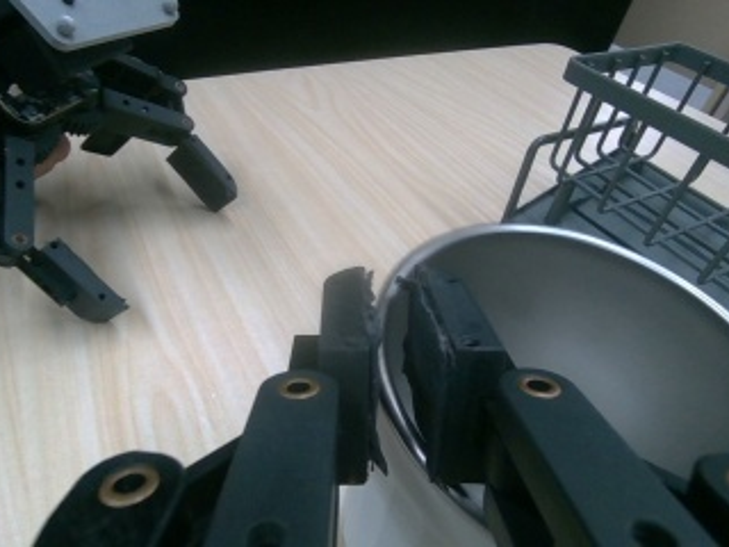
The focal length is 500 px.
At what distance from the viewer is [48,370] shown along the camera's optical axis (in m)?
0.197

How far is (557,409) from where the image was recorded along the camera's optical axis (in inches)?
2.65

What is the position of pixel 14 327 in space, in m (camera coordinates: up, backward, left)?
(-0.024, -0.210, 0.154)

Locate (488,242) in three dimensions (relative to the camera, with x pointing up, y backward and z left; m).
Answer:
(0.010, -0.159, -0.039)

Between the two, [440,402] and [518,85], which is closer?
[440,402]

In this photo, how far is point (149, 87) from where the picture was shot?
253mm

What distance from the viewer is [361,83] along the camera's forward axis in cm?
44.0

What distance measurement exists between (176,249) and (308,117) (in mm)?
173

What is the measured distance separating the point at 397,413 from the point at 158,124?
221mm

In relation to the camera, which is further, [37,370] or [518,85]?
[518,85]

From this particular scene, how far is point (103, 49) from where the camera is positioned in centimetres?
19.0

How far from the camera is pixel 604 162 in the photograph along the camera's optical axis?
0.305 meters

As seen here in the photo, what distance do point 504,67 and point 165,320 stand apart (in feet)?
1.440

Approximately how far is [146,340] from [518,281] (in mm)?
158

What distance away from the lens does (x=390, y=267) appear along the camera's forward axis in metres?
0.269

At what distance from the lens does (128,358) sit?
0.206 metres

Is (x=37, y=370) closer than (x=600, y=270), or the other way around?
(x=600, y=270)
